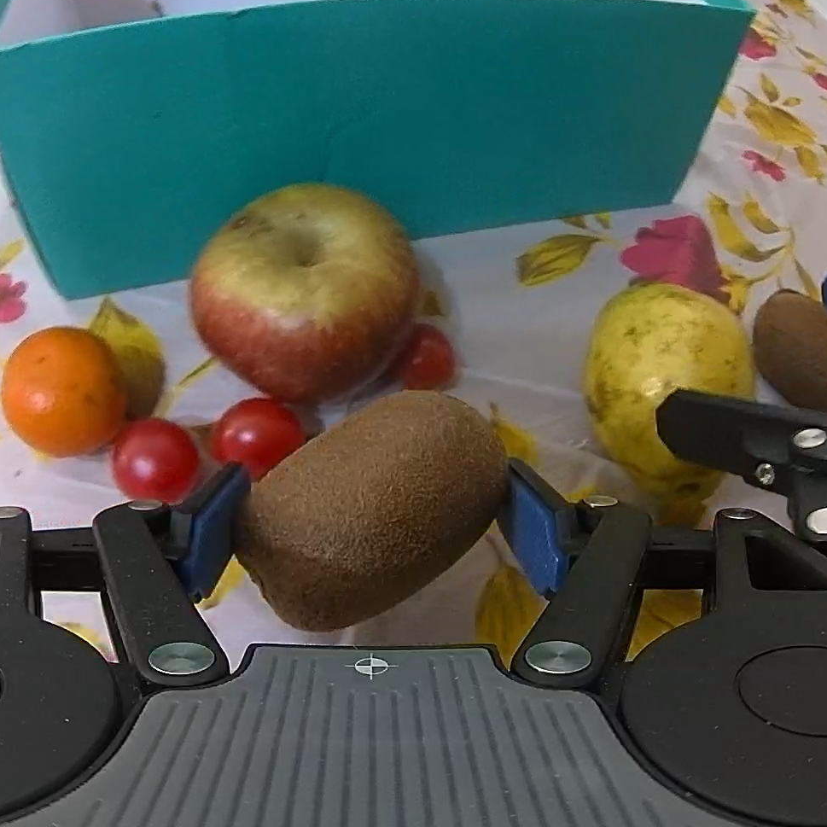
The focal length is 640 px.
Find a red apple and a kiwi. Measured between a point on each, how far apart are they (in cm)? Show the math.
Red apple: at (303, 296), depth ~ 16.8 cm
Kiwi: at (374, 508), depth ~ 11.6 cm
Difference across the image ~ 4.5 cm
Depth difference = 16.8 - 11.6 = 5.2 cm
Total distance = sqrt(difference across the image**2 + depth difference**2) = sqrt(4.5**2 + 5.2**2) = 6.9 cm
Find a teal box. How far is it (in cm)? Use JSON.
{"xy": [459, 42], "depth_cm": 18.2}
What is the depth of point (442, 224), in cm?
25.2
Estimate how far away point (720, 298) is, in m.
0.250
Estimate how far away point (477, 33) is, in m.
0.181
